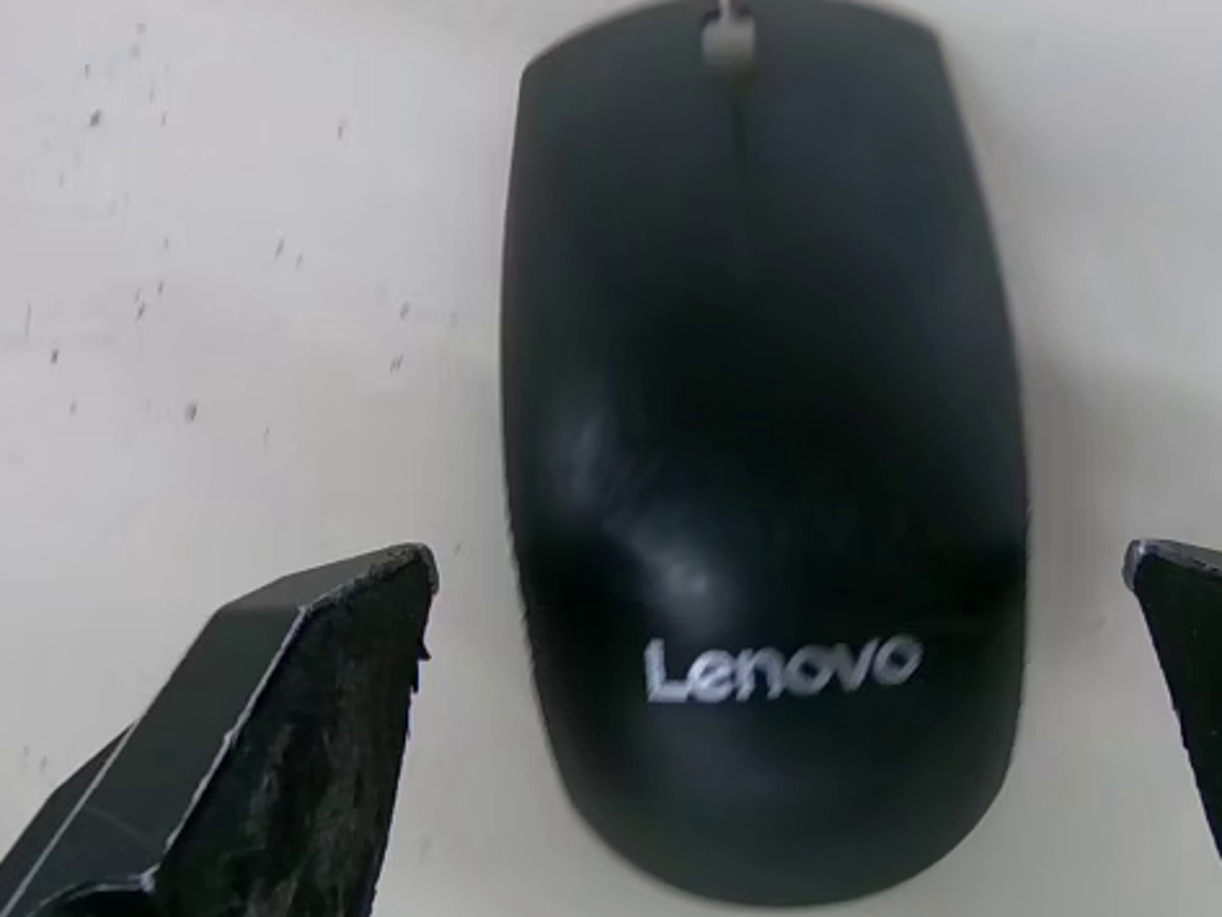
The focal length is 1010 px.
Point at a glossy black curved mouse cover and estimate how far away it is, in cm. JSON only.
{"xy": [763, 422], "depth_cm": 10.0}
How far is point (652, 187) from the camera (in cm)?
11.2
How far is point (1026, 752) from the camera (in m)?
0.110
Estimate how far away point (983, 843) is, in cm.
10.9
